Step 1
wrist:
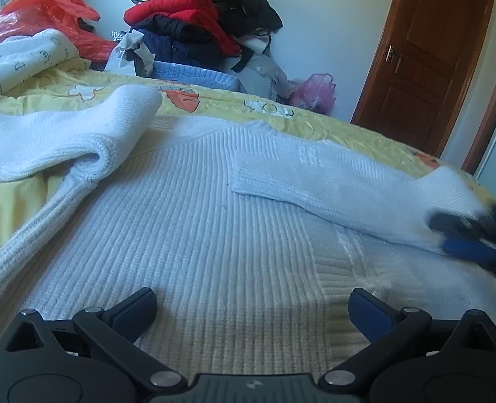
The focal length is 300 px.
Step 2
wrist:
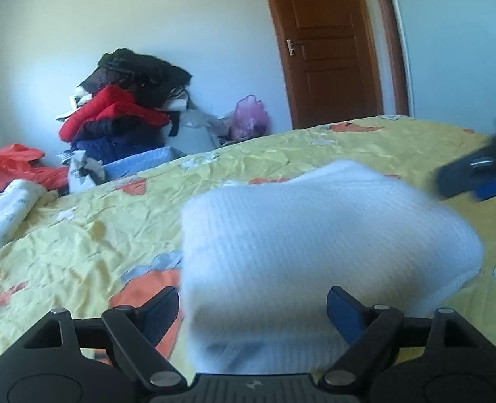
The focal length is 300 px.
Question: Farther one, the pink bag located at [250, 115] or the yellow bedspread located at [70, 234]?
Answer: the pink bag

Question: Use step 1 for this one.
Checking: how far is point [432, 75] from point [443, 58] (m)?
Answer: 0.20 m

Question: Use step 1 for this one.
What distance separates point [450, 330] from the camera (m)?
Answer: 0.08 m

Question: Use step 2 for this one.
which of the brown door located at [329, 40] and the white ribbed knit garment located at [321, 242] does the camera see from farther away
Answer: the brown door

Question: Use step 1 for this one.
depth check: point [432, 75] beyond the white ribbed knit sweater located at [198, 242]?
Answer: yes

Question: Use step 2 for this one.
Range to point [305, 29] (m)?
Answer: 2.19 m

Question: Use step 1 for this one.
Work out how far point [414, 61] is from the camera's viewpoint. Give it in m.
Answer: 1.92 m

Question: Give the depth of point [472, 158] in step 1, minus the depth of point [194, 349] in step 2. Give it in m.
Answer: 1.03 m

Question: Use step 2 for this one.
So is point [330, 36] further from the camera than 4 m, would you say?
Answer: no

